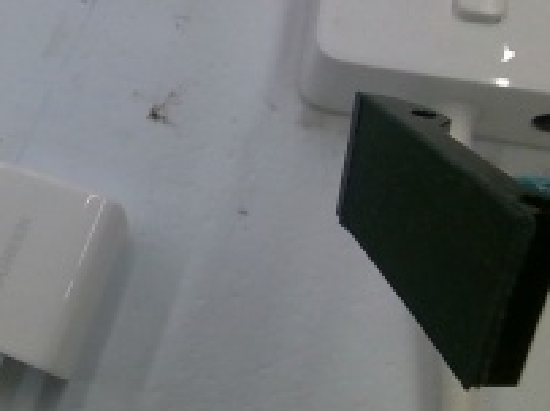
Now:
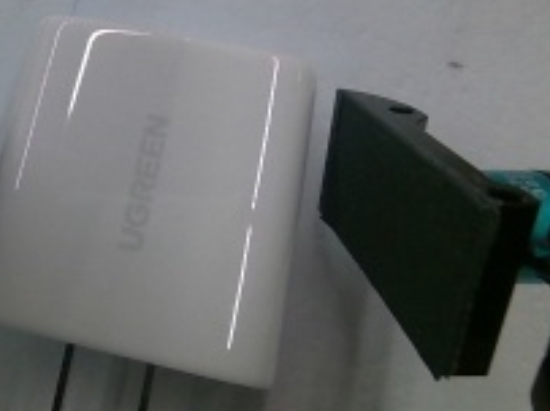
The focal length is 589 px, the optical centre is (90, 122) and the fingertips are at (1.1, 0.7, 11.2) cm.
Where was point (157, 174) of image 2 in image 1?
[19, 249]
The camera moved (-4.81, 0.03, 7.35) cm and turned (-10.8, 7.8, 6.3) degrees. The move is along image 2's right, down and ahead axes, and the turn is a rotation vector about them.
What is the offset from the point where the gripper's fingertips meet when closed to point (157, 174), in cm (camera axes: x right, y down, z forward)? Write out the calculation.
Match in image 1: (19, 249)
Lens distortion: small
Without the rotation = (19, 249) rotated by (10.8, -7.8, -6.3) degrees = (-53, 149)
Disparity in x = -53 - 157 = -210 px
Pixels from centre = -53 - 90 = -143 px
Depth = (focal length · move right - pixels from centre · move ahead) / disparity = (589 · (-4.81) - (-143) · 7.35) / (-210) = (-2833.09 - (-1051.05)) / (-210) = -1782.04 / (-210) = 8.5 cm
Right of the camera = (x - centre x) · depth / focal length = (157 - 90) · 8.5 / 589 = 1.0 cm
Down from the camera = (y - centre y) · depth / focal length = (174 - 122) · 8.5 / 589 = 0.8 cm
From the fingertips = (right, down, depth) - fingertips = (1.0, 0.8, 8.5) - (1.1, 0.7, 11.2) = (-0.1, 0.1, -2.7) cm
Is that point where the fingertips would close? maybe
